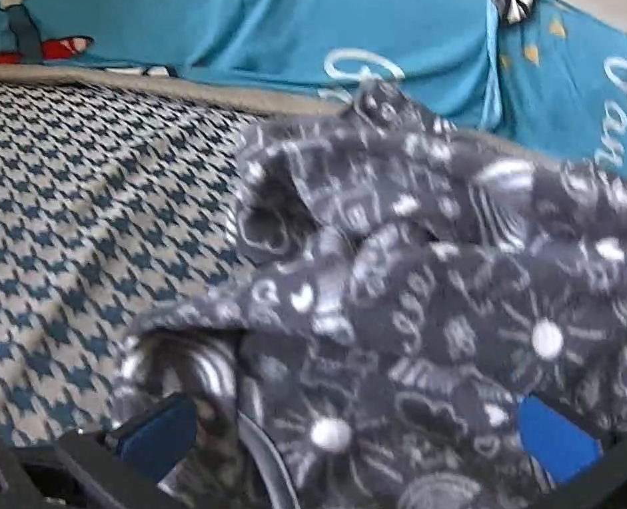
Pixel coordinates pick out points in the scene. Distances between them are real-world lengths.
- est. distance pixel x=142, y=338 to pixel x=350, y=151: 12.5 cm.
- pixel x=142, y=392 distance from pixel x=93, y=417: 3.2 cm.
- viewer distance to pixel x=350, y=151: 22.9 cm.
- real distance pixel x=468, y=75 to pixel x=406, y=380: 34.9 cm.
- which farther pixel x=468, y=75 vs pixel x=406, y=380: Pixel x=468, y=75.
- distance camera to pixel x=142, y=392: 19.4 cm.
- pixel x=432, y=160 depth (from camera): 21.1 cm.
